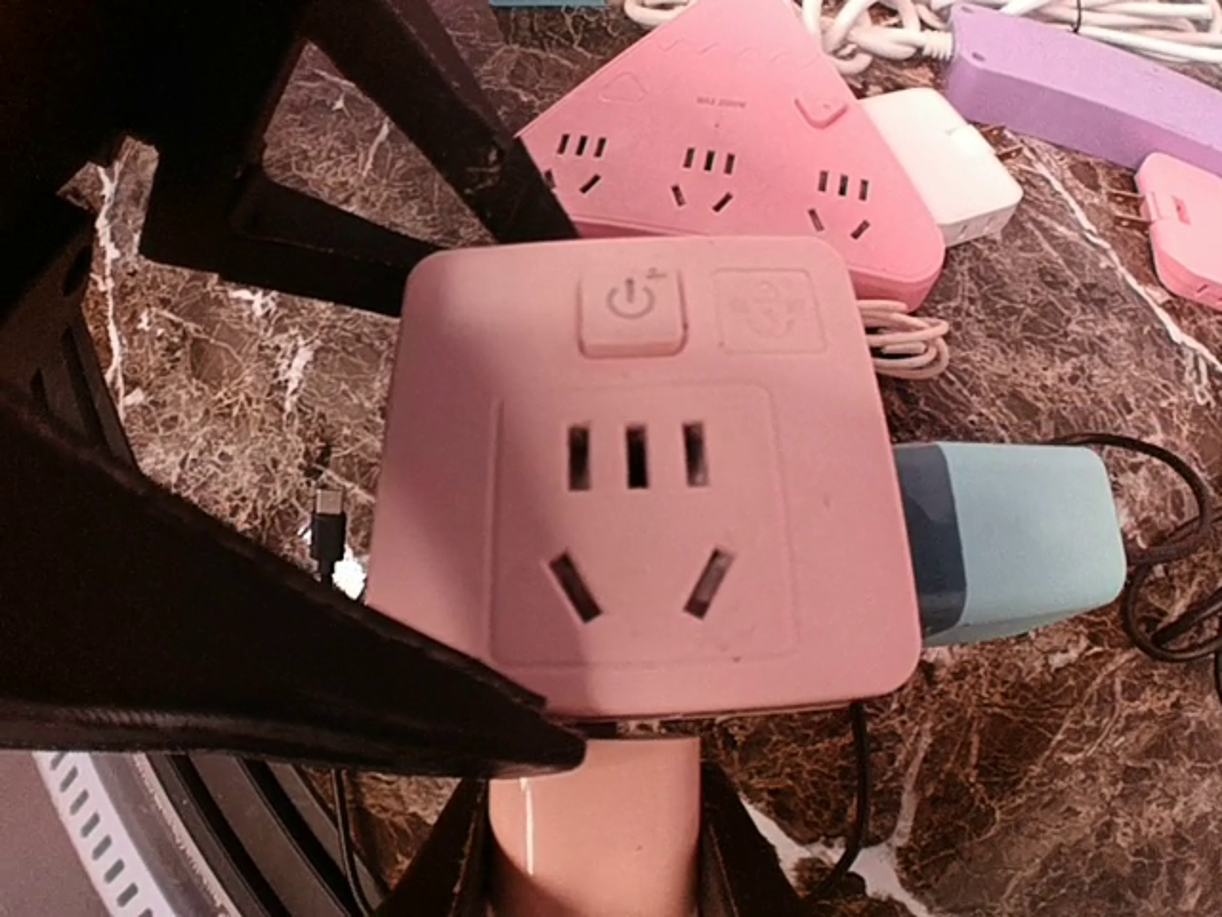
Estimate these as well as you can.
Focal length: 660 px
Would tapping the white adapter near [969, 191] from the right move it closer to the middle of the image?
yes
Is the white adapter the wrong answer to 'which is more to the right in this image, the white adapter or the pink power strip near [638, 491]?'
no
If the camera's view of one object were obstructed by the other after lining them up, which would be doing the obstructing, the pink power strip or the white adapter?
the pink power strip
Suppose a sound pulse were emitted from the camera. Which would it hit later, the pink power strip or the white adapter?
the white adapter
